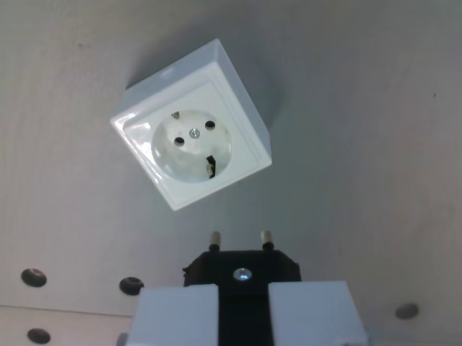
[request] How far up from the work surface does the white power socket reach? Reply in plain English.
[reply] The white power socket rises 5.3 centimetres from the work surface.
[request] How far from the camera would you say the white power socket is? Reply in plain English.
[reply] In camera coordinates, the white power socket has a depth of 23.3 centimetres.
